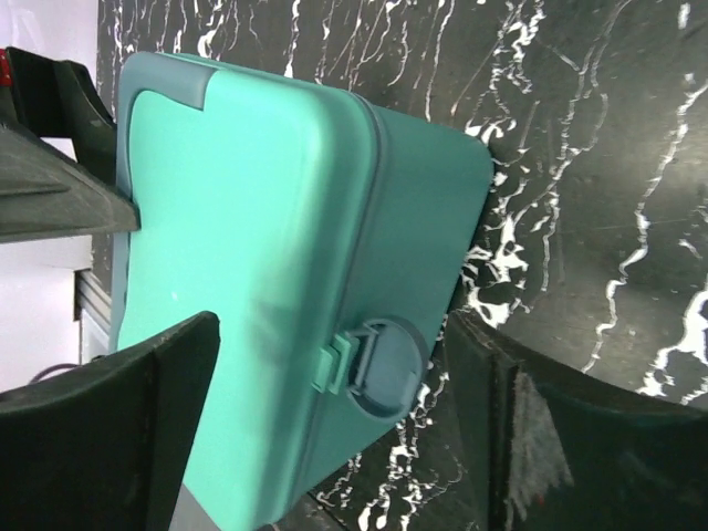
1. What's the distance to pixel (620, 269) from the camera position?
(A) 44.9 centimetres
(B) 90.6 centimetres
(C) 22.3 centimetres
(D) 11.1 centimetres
(C) 22.3 centimetres
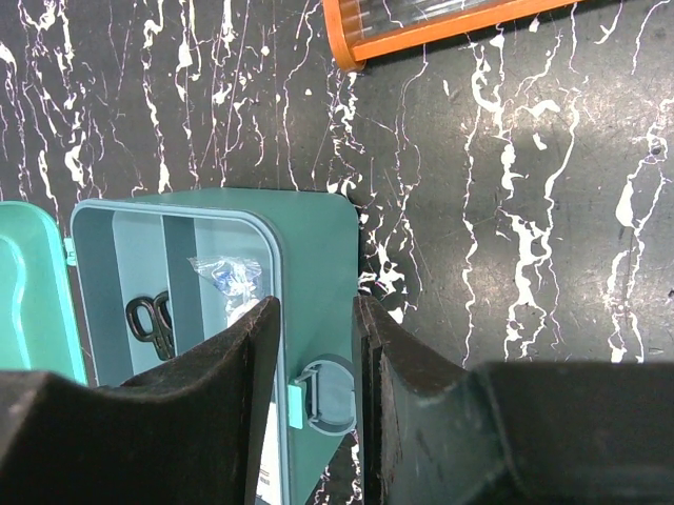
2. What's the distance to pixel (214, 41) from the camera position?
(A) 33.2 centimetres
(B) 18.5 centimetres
(A) 33.2 centimetres
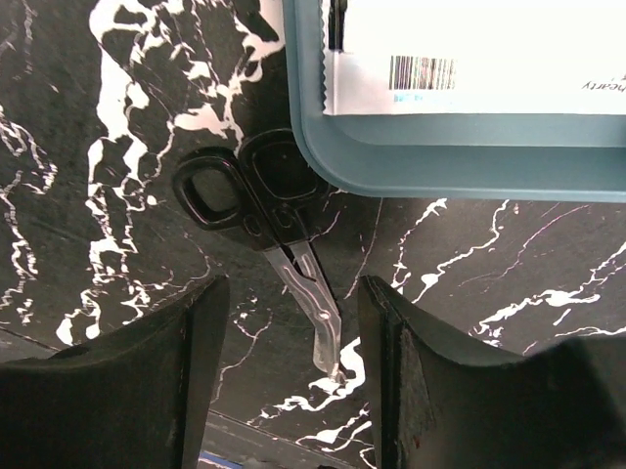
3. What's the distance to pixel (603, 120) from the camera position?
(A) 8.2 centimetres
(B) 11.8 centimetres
(B) 11.8 centimetres
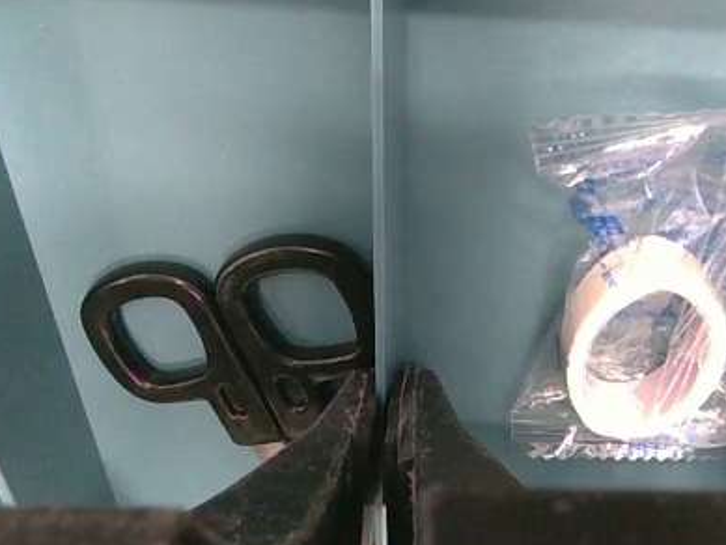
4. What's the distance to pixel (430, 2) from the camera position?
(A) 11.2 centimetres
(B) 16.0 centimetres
(A) 11.2 centimetres
